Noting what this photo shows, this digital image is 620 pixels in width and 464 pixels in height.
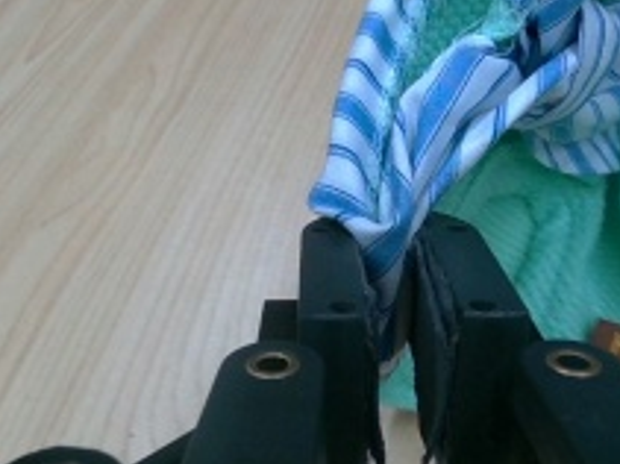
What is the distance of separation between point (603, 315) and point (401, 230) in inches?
3.14

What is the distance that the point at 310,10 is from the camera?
0.815ft

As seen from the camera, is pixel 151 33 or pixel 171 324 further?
pixel 151 33

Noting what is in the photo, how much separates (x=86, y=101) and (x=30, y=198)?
45 mm

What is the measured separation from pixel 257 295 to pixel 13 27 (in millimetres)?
188

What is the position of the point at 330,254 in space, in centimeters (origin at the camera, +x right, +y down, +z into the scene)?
(0.3, 0.3, 9.4)

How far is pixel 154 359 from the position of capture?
7.06 inches

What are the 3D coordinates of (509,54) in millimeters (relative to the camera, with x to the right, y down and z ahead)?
(33, -29, 107)

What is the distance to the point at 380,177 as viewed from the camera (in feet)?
0.337

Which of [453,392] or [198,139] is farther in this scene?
[198,139]

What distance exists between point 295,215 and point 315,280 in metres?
0.111

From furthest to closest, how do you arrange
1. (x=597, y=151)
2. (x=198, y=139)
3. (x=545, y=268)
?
(x=198, y=139) → (x=545, y=268) → (x=597, y=151)

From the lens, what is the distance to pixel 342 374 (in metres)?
0.077

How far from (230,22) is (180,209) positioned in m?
0.089

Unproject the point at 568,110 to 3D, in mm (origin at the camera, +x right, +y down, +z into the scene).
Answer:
(49, -23, 121)

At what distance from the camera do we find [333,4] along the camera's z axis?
0.811 feet

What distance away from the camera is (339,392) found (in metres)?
0.077

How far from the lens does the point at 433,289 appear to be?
0.090 meters

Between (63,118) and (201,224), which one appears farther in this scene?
(63,118)

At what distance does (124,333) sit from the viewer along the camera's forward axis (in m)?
0.187

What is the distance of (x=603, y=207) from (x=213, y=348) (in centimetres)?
11.1

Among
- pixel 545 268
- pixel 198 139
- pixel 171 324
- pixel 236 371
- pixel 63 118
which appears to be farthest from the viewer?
pixel 63 118

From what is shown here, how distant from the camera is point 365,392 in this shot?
0.256 feet
